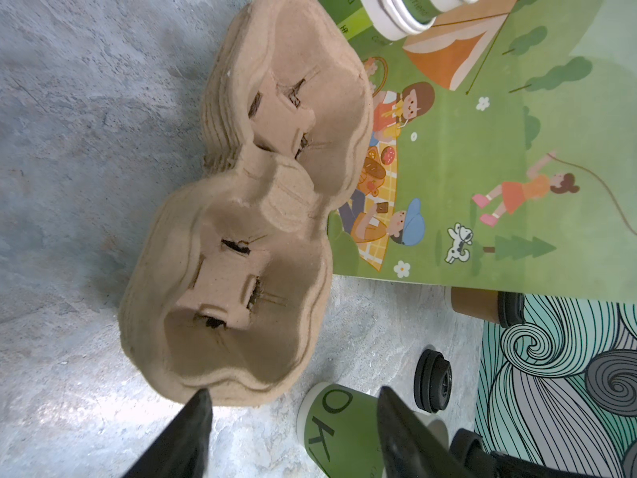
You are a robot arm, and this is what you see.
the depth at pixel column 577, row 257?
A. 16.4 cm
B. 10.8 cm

A

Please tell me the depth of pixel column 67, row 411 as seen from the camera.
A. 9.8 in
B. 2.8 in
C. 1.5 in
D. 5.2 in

D

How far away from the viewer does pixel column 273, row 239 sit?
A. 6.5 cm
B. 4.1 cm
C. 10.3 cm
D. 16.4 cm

D

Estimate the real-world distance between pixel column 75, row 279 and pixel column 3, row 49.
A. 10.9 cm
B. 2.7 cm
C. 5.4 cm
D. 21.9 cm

A

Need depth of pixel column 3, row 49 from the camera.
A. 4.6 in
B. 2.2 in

A

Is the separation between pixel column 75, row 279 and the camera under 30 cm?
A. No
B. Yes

B

